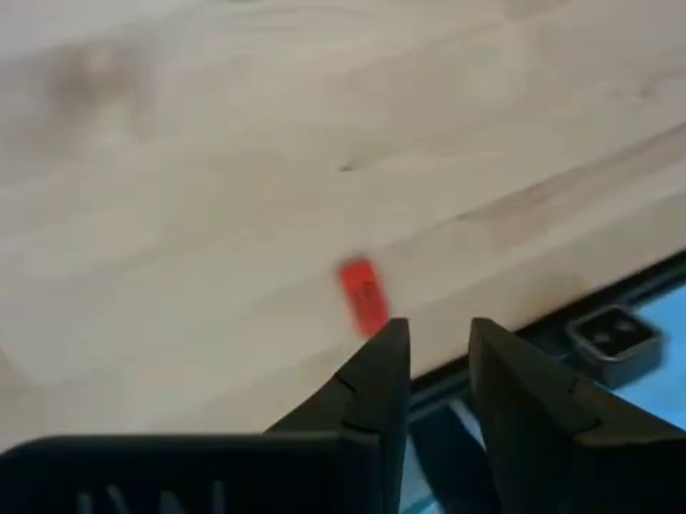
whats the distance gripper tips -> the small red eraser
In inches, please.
The fingertips are 6.3 inches from the small red eraser.
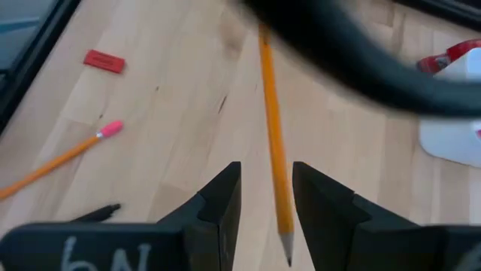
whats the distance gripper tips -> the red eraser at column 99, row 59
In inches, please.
The fingertips are 12.0 inches from the red eraser at column 99, row 59.
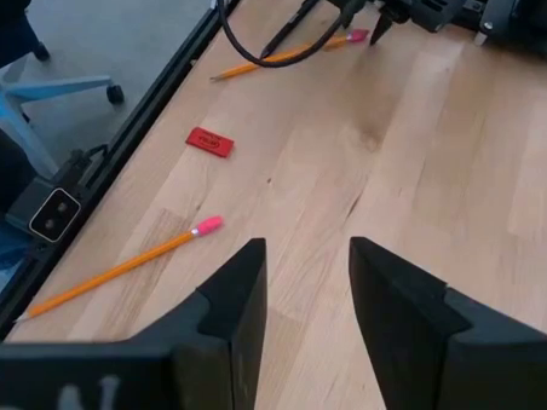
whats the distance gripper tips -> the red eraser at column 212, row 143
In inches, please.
The fingertips are 12.8 inches from the red eraser at column 212, row 143.
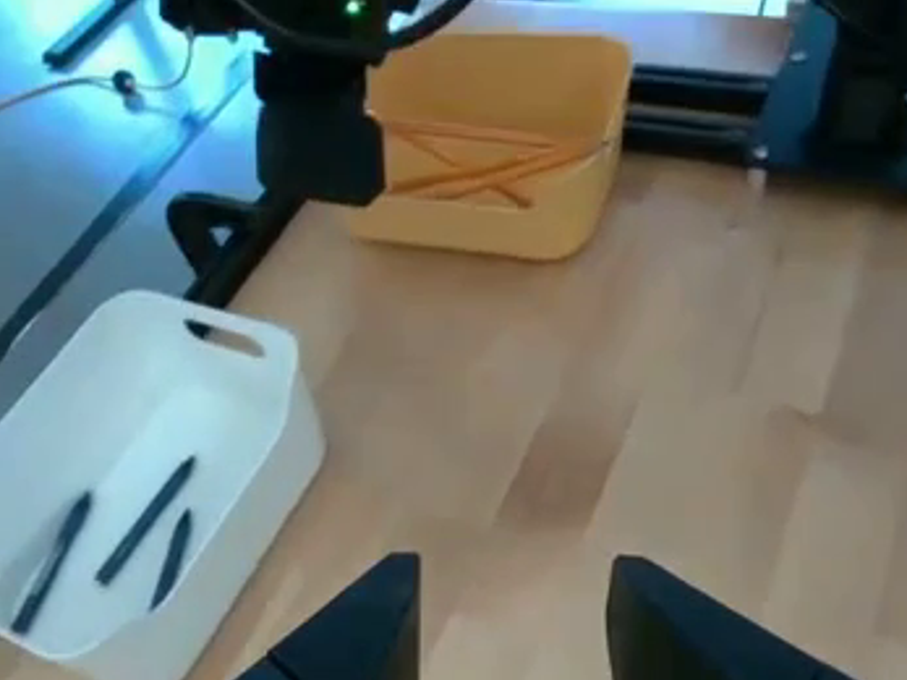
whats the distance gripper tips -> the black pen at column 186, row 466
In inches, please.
The fingertips are 16.8 inches from the black pen at column 186, row 466.
